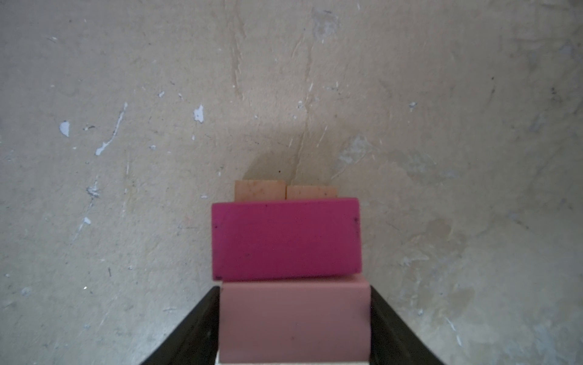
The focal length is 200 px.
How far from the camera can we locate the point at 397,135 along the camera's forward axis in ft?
0.38

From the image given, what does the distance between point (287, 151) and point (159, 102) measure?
0.245ft

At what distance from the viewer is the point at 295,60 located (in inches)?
4.57

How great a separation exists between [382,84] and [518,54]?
0.277 ft

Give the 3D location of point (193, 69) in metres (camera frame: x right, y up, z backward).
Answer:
(-0.054, 0.058, -0.114)

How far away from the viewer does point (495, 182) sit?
117 millimetres

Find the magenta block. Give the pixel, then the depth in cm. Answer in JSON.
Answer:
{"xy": [285, 240], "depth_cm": 8.3}

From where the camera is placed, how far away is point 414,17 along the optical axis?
12.0cm

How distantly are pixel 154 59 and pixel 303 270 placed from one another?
12.9 cm

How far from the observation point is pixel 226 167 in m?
0.11

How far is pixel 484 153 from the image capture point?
0.12 metres

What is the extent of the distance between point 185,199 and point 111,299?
0.06 metres

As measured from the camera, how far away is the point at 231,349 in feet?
0.26

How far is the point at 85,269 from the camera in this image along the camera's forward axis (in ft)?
0.35

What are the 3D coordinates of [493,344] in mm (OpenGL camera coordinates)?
(113, -85, -113)
